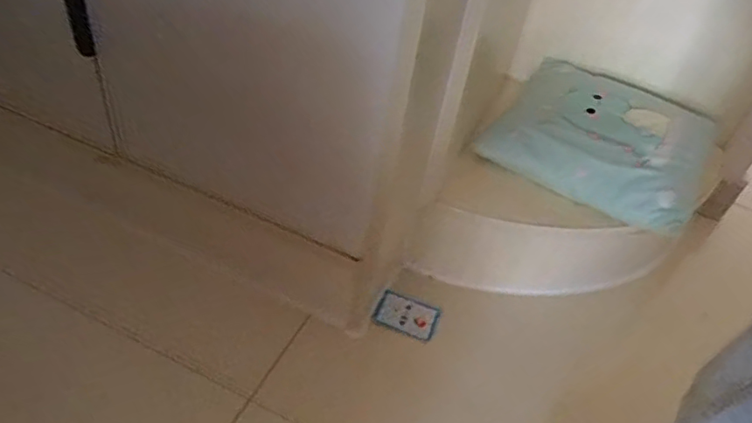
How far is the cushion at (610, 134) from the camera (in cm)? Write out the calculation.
Edge pixels: (494, 121), (698, 207)
Actual size ~ 34.0 cm
Size in pixels = sqrt((698 - 494)**2 + (207 - 121)**2) = 221 px
Focal length ~ 560 px
Distance from the camera = focal length * actual size / size in pixels = 560 * 34.0 / 221 = 86.2 cm
